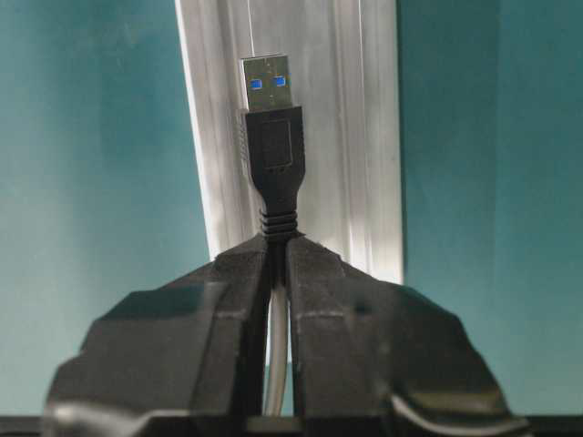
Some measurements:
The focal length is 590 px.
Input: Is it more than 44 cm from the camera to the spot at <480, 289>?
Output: no
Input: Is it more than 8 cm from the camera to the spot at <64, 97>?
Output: yes
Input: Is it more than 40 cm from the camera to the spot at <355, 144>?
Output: no
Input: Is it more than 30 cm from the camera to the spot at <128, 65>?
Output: no
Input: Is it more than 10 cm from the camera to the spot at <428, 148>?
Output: yes
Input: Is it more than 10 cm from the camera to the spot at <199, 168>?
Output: yes
